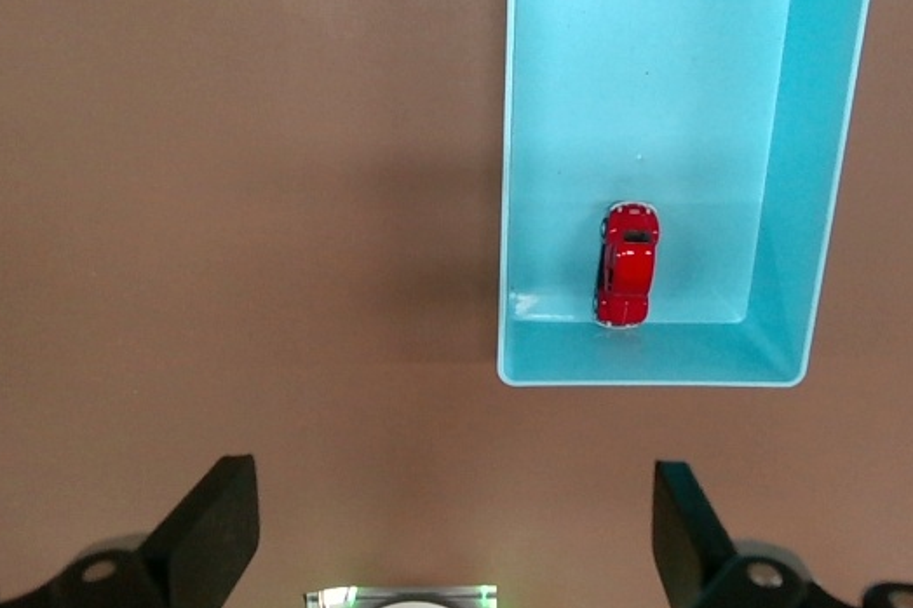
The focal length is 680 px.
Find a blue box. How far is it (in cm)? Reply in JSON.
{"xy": [682, 74], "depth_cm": 55.2}
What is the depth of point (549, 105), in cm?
55.6
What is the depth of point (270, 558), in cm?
67.2
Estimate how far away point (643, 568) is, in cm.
69.1
